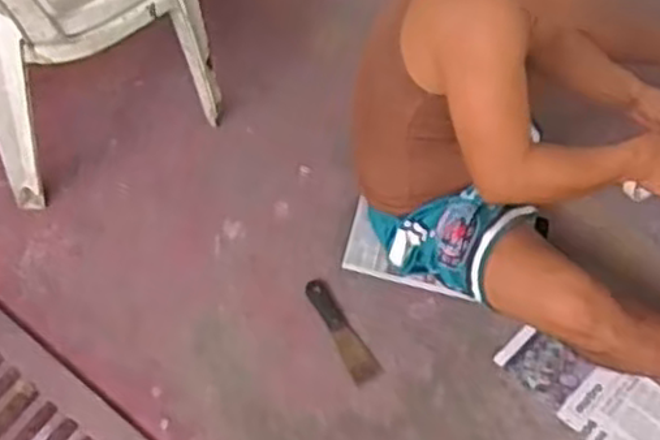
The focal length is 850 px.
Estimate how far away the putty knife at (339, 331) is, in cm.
145.6
